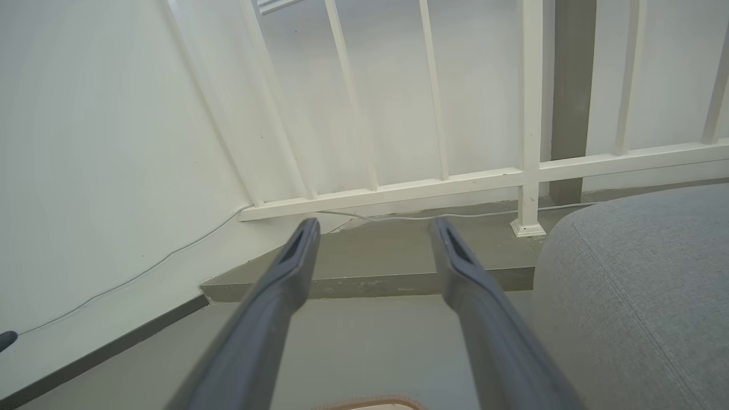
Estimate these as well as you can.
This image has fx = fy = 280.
viewer distance to the spot at pixel 144,263 = 77.5 centimeters.
measured distance the spot at pixel 240,245 to the spot at pixel 232,147 = 32.0 centimeters.
farthest of the spot at pixel 470,142 and the spot at pixel 515,271 = The spot at pixel 470,142.
the spot at pixel 232,147 minus the spot at pixel 324,353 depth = 16.5 centimeters.
the spot at pixel 412,58 depth estimate = 80.5 centimeters.
